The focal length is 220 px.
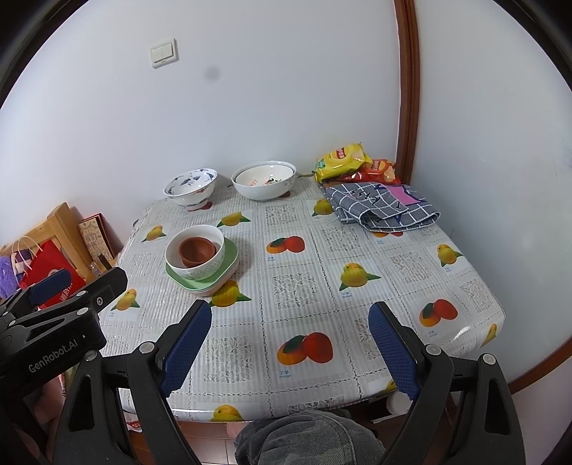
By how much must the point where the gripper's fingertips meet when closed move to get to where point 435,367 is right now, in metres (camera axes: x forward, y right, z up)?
(-0.067, 0.055, -0.012)

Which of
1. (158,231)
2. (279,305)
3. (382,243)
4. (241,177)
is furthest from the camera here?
(241,177)

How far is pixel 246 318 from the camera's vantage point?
0.35 m

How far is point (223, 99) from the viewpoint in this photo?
558 mm

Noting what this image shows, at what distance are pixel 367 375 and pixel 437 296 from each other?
0.687 feet

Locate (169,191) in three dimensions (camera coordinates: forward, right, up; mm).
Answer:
(614, -386, 167)

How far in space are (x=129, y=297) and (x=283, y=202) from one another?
475 millimetres

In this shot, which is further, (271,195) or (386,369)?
(271,195)

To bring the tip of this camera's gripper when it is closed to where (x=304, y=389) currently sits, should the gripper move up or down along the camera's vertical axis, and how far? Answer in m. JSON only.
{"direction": "down", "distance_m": 0.166}

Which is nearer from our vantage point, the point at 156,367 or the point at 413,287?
the point at 156,367

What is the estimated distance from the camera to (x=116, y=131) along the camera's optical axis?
52.1 cm

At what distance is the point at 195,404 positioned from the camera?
0.24 metres

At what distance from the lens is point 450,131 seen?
47.2 centimetres

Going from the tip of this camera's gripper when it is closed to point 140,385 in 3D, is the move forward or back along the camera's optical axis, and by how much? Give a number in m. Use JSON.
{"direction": "back", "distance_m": 0.077}

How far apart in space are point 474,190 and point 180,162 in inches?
36.83

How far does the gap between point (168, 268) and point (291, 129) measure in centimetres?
56.3

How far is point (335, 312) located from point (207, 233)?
0.963 feet

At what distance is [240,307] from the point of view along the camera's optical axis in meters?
0.37

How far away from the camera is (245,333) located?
0.33 meters

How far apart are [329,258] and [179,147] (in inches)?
23.85

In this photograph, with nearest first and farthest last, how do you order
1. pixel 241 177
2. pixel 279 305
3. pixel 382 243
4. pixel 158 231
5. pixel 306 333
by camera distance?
pixel 306 333 → pixel 279 305 → pixel 382 243 → pixel 158 231 → pixel 241 177

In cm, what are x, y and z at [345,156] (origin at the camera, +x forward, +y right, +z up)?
(63.1, 17.2, 27.0)

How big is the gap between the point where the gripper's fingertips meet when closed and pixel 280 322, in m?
0.24

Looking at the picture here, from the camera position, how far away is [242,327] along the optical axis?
0.34 m

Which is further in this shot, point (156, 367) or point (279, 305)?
point (279, 305)

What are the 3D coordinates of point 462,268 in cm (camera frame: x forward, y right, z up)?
(38.2, 38.8, -5.6)

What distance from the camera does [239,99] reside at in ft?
1.86
